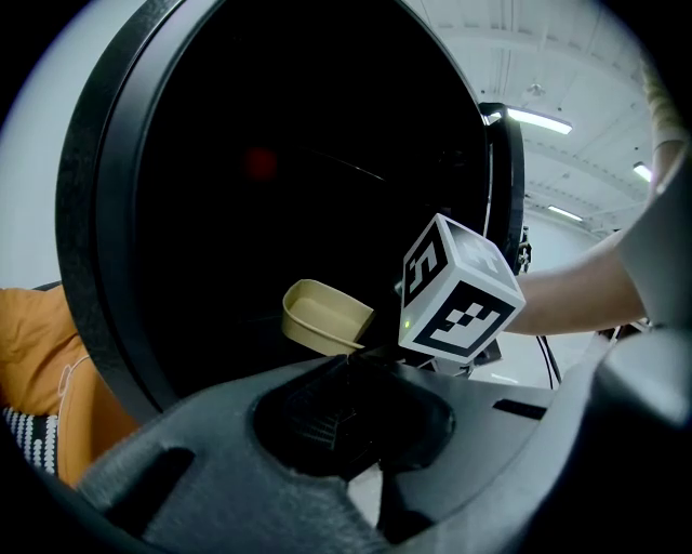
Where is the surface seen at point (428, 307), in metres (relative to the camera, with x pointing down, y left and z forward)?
(0.020, -0.051, 0.094)

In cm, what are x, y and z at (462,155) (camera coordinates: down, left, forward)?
(-19.1, -18.3, 19.0)

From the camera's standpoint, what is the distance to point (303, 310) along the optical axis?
0.289m

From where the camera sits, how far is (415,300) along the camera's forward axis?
11.2 centimetres

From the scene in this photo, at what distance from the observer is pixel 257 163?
228 mm

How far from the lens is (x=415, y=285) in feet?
0.398

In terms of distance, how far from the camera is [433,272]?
10.4 cm

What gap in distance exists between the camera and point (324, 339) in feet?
0.647

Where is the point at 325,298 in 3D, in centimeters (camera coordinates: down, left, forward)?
(4.2, 3.9, 31.0)

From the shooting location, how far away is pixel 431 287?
0.099 meters

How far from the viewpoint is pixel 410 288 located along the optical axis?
127 mm

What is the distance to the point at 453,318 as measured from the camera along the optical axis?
0.094m
